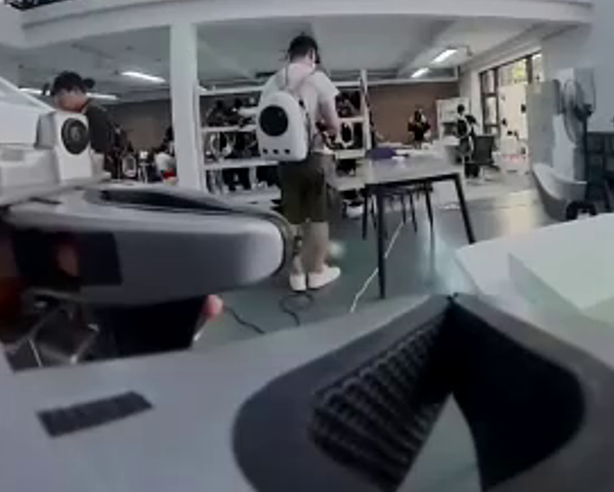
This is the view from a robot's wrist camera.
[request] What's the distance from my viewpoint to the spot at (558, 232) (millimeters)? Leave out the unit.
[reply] 748
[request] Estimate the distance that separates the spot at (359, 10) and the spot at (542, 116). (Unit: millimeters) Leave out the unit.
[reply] 3228
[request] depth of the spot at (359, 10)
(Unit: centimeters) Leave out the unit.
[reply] 315.9
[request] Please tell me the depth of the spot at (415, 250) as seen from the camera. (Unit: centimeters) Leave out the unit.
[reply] 289.3
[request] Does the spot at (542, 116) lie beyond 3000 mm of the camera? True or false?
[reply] True
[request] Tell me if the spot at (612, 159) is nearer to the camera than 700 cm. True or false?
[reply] True
